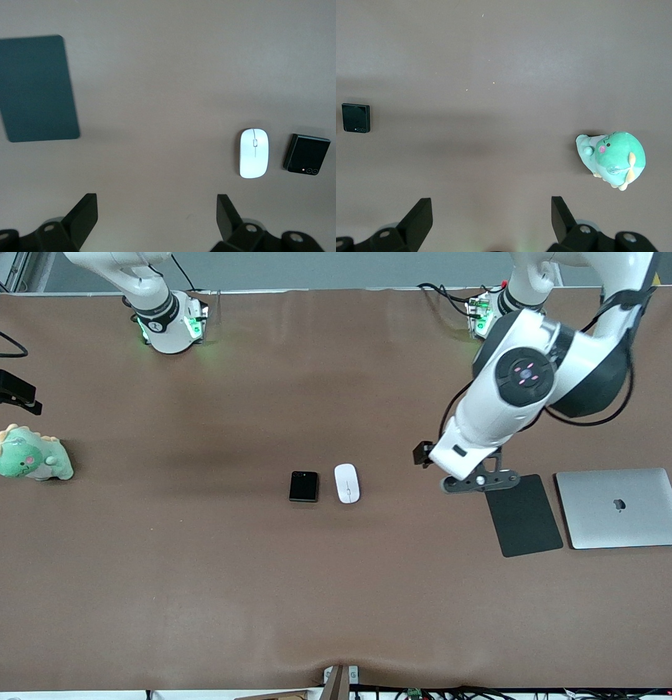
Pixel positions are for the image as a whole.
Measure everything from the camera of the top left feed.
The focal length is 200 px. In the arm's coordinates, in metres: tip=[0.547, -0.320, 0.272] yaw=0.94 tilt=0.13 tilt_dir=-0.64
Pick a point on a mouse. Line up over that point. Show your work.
Mouse: pixel (253, 153)
Spot straight below the gripper: (164, 130)
Gap right in the picture ≈ 0.181 m
Gap up in the picture ≈ -0.046 m
Picture right, in the arm's axes = (cos(yaw), sin(yaw)) = (cos(0.94), sin(0.94)) = (0.590, 0.808)
Picture up, in the arm's axes = (-sin(yaw), cos(yaw)) = (-0.808, 0.590)
Move = gap right × picture right + gap up × picture up = 0.181 × (0.590, 0.808) + (-0.046) × (-0.808, 0.590) = (0.144, 0.119) m
New position = tip + move = (0.547, -0.320) + (0.144, 0.119) = (0.691, -0.201) m
Length of the move = √(0.144² + 0.119²) = 0.187 m
Already lined up (within 0.02 m)? 0.187 ≥ 0.02, so no
